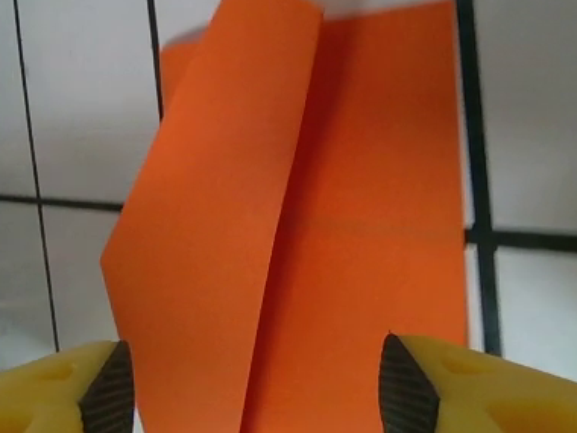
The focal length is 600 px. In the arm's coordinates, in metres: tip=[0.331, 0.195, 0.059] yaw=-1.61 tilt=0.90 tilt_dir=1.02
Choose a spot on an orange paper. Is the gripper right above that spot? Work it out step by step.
Orange paper: at (255, 372)
Going straight down, the gripper lands at: (423, 298)
Gap right in the picture ~ -0.053 m
Gap up in the picture ~ -0.033 m
Picture right, in the arm's axes = (cos(yaw), sin(yaw)) = (cos(-1.61), sin(-1.61)) = (-0.039, -0.999)
Picture up, in the arm's axes = (-sin(yaw), cos(yaw)) = (0.999, -0.039)
Move = gap right * picture right + gap up * picture up = -0.053 * (-0.039, -0.999) + (-0.033) * (0.999, -0.039) = (-0.031, 0.054) m
Goal = tip + move = (0.331, 0.195) + (-0.031, 0.054) = (0.300, 0.249) m
Length of the move = sqrt((-0.031)**2 + 0.054**2) = 0.062 m
Lined up (within 0.02 m)? 0.062 >= 0.02, so no
